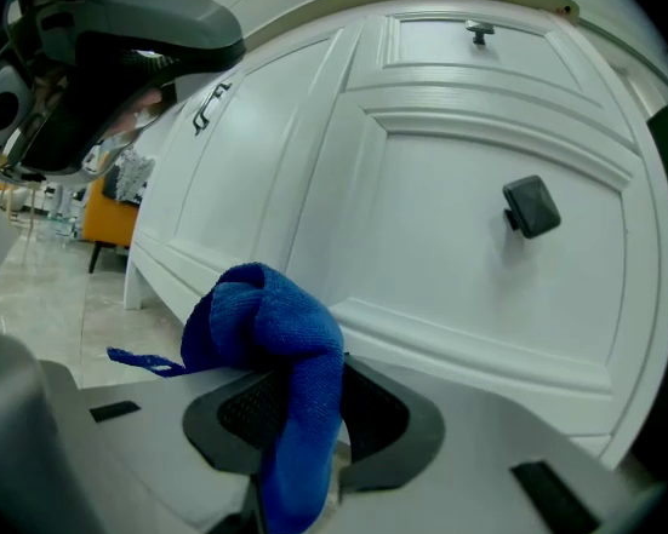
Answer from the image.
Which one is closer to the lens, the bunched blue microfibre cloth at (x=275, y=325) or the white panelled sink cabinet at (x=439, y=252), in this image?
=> The bunched blue microfibre cloth
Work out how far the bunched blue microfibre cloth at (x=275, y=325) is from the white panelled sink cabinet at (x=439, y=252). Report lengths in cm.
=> Approximately 9.6 centimetres
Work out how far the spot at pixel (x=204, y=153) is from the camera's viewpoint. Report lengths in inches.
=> Approximately 9.4 inches
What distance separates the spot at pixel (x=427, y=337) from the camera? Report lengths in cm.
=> Approximately 9.5 centimetres
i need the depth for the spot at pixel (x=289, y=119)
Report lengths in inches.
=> Approximately 6.2 inches
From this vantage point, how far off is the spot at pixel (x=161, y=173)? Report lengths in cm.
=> Approximately 34.4 centimetres
